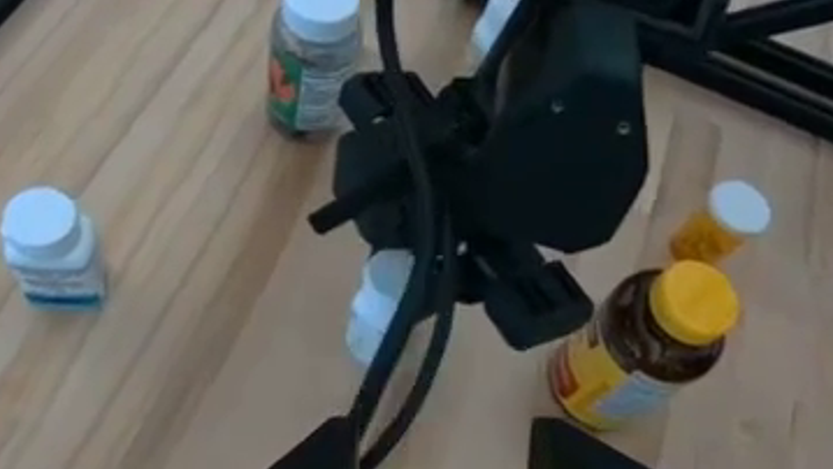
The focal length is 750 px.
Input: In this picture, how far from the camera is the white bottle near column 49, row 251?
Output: Roughly 424 millimetres.
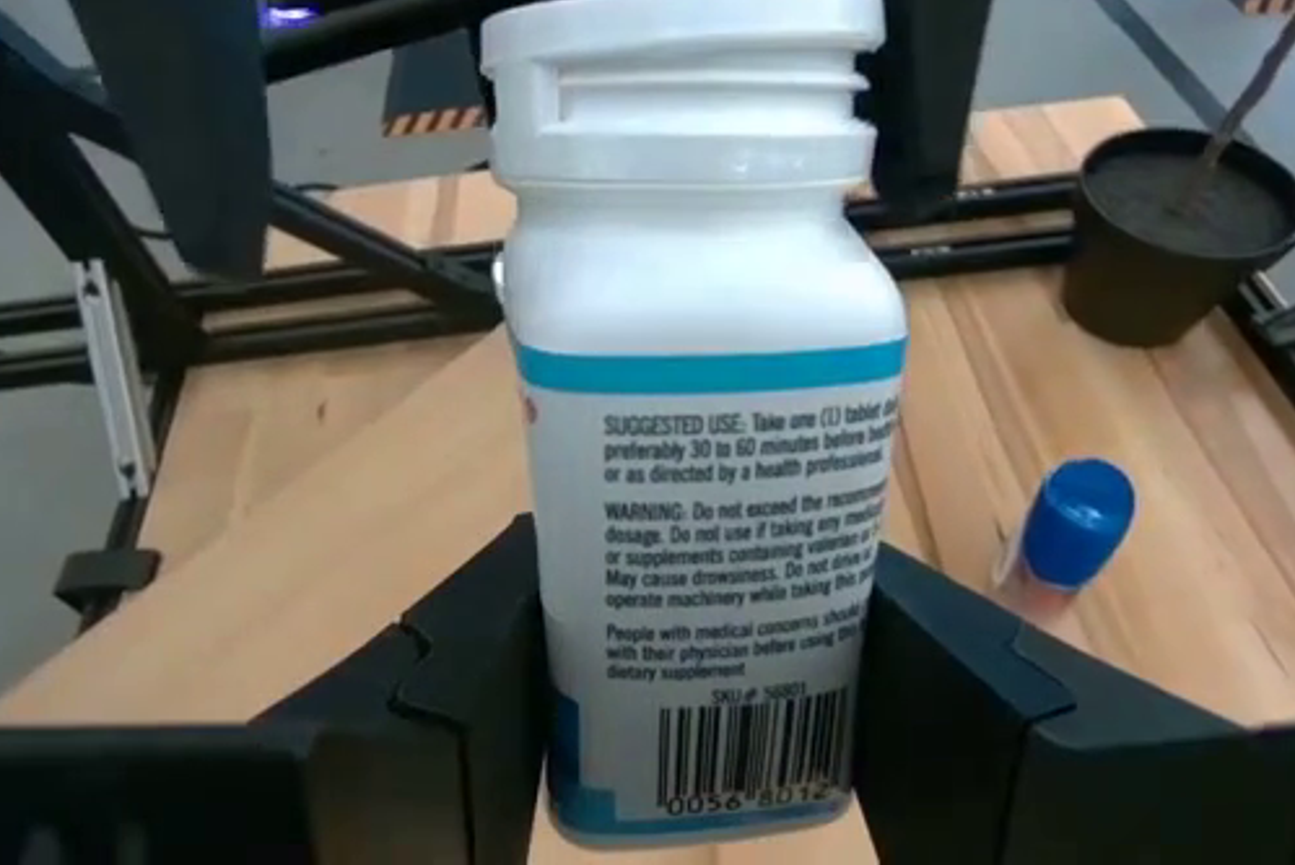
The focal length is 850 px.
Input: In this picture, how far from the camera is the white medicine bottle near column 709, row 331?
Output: Roughly 72 millimetres.
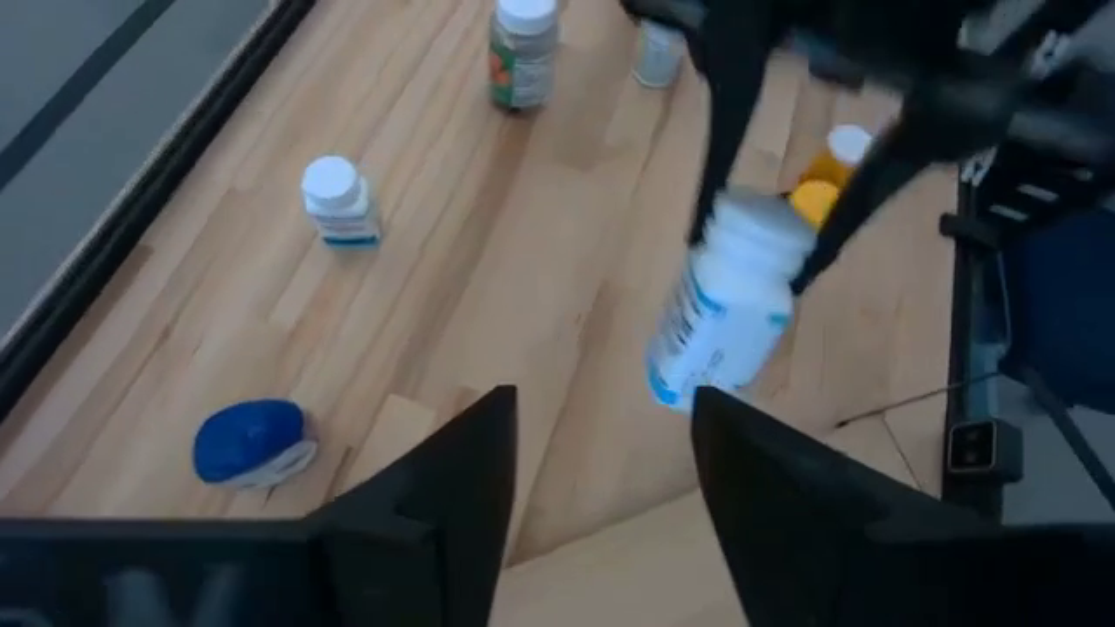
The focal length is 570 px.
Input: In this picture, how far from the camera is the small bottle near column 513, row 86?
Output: Roughly 535 millimetres.
